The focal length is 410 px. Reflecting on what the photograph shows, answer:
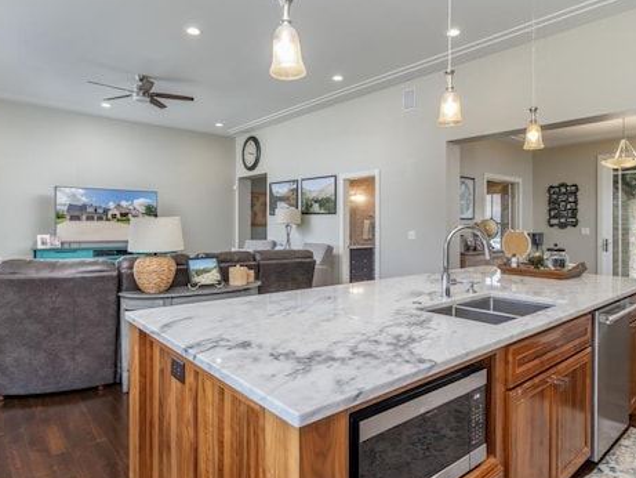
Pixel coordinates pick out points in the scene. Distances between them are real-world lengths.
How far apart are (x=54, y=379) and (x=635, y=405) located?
159 inches

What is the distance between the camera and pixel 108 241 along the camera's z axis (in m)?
7.00

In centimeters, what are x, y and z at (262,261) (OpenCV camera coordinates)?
(-56, 23, 423)

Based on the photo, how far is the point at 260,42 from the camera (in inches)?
168

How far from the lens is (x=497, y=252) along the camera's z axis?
6267mm

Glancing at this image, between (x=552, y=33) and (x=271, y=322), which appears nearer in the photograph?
(x=271, y=322)

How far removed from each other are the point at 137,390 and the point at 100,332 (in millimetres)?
1802

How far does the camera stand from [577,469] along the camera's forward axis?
1940 mm

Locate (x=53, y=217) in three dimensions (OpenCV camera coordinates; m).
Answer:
(-4.26, -0.35, 6.82)

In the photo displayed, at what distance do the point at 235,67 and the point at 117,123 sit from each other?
3.52m

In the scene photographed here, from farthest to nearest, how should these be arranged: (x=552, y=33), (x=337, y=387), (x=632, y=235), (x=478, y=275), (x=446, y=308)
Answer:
(x=632, y=235), (x=552, y=33), (x=478, y=275), (x=446, y=308), (x=337, y=387)

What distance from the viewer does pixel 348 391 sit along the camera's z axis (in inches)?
37.1

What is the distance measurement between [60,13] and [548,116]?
182 inches

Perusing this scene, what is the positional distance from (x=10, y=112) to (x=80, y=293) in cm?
500

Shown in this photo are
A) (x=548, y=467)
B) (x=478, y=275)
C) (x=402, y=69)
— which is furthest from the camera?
(x=402, y=69)

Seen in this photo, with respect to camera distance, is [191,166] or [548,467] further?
[191,166]

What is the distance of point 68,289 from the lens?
3.11 metres

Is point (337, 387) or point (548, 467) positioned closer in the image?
point (337, 387)

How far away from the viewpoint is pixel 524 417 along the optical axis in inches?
60.2

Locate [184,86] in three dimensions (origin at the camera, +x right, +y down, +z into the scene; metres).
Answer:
(-1.81, -2.08, 5.65)

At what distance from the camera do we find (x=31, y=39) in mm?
4259

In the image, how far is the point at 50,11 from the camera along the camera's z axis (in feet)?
12.2

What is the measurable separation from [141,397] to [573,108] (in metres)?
4.16
